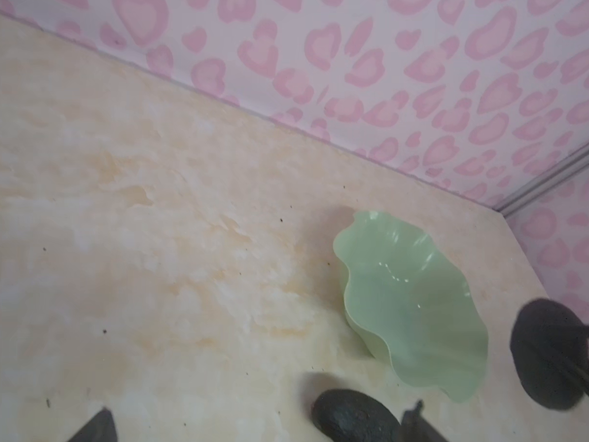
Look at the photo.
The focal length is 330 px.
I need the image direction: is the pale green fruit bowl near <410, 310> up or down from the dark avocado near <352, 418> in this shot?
up
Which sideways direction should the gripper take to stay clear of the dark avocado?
left
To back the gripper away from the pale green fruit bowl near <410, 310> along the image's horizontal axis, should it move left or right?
left
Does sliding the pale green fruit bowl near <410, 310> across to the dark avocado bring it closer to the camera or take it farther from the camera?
closer
